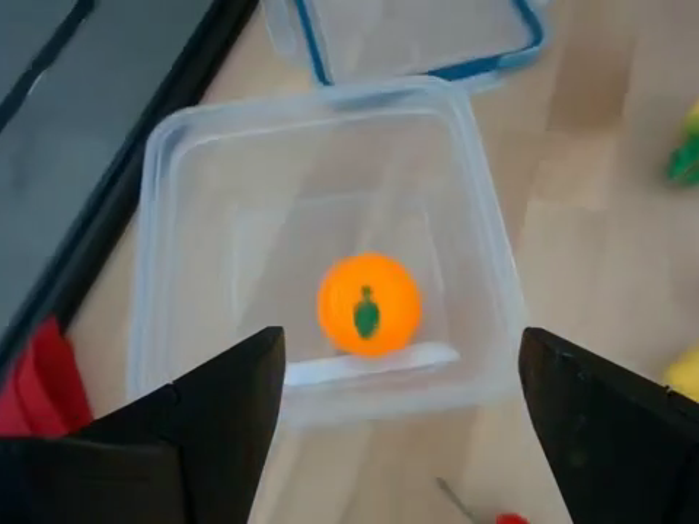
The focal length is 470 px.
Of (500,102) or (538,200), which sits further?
(500,102)

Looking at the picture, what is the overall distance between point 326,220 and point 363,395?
109 millimetres

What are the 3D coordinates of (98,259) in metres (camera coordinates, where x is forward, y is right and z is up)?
(0.294, -0.155, 0.001)

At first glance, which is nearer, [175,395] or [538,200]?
[175,395]

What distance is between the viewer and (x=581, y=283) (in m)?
0.27

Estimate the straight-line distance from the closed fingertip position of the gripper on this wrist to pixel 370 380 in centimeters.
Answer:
15.2

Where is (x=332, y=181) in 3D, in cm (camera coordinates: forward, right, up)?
(30.8, -1.1, 5.2)

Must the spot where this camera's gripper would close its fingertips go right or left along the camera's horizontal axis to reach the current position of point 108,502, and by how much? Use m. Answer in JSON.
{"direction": "left", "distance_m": 0.036}

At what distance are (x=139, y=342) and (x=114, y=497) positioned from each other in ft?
0.56

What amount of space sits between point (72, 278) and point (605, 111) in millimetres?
356

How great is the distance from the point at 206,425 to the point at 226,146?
28.8cm

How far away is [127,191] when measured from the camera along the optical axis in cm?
30.3

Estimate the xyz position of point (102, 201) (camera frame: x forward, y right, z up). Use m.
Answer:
(0.299, -0.155, 0.038)

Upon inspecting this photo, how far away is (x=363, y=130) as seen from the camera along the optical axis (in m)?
0.32

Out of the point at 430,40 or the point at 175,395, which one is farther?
the point at 430,40

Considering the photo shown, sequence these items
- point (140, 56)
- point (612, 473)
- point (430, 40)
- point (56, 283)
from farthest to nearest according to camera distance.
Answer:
point (140, 56) → point (430, 40) → point (56, 283) → point (612, 473)

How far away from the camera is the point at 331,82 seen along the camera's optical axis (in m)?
0.34

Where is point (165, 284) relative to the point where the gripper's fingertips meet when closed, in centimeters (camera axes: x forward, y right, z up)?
(11.2, -9.9, 1.0)

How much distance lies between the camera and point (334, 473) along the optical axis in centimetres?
23.7

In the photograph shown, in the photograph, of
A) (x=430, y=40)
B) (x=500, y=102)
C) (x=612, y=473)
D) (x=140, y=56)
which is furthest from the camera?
(x=140, y=56)

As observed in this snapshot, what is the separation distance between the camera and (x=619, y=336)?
0.25 meters

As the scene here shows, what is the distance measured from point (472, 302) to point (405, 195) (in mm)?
80

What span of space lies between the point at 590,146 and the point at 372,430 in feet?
0.74

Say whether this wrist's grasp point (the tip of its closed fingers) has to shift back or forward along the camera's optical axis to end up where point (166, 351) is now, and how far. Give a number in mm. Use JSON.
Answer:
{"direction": "forward", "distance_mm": 100}

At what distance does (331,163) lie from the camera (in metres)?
0.31

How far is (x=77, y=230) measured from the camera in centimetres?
29.0

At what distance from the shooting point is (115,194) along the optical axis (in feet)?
0.98
